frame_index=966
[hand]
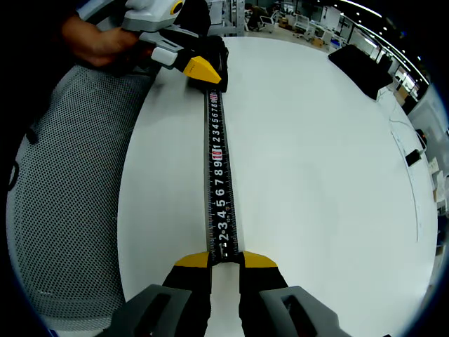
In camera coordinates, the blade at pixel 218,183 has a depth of 129 millimetres.
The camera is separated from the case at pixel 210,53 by 163 millimetres.
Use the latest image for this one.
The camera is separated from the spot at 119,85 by 179 millimetres.
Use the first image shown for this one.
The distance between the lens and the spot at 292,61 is 249 millimetres.
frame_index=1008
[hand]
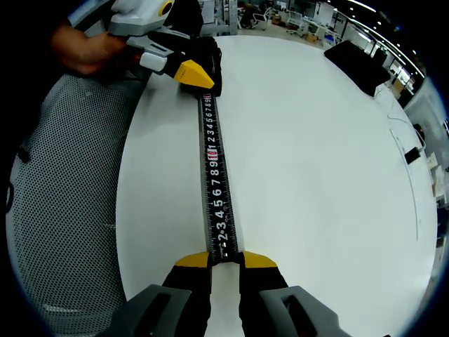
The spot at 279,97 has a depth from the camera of 192 millimetres.
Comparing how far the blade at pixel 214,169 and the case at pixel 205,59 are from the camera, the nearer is the blade.
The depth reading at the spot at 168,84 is 217 millimetres.
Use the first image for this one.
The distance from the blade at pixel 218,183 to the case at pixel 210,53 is 194 millimetres.
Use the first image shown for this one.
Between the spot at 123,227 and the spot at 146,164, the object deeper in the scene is the spot at 146,164.
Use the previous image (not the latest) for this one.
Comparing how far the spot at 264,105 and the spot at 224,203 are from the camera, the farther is the spot at 264,105.
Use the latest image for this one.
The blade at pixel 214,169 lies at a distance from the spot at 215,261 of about 77 millimetres.
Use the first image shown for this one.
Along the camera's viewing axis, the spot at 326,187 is 146 millimetres out.
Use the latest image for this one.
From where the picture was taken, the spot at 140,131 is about 181 millimetres away.
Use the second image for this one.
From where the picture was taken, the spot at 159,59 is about 127 millimetres away.
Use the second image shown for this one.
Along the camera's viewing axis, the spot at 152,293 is 47 millimetres out.
